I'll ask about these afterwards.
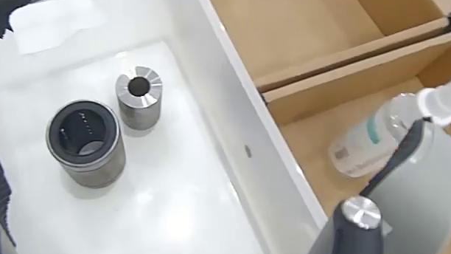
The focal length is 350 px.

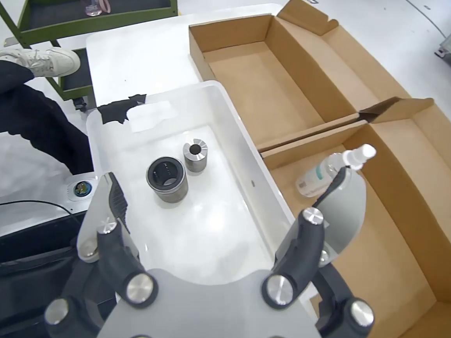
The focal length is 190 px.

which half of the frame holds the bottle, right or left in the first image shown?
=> right
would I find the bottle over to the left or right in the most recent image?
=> right
